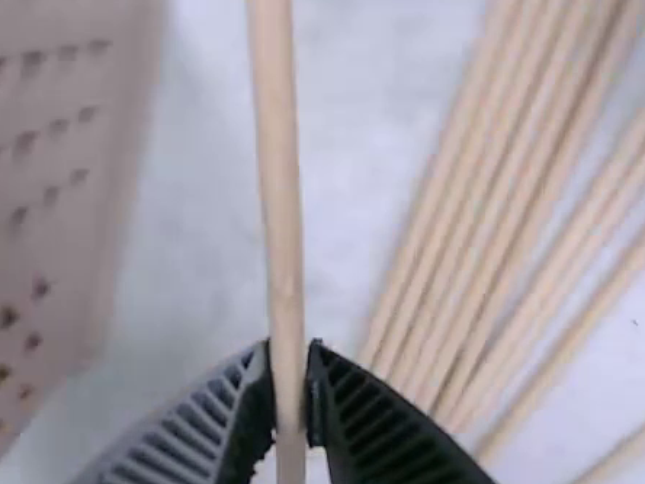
The distance between the camera and the surface at [246, 387] comes out to 12 cm.
The camera sees the surface at [442, 473] at a depth of 9 cm.
The distance separating the surface at [246, 188] and the surface at [621, 74] is roughly 11 cm.
The scene depth at the surface at [211, 61] is 19 cm.
From the viewpoint of this photo, the surface at [461, 284] is 21 cm away.
The straight-line distance between the surface at [442, 473] and the surface at [211, 61] is 14 cm.
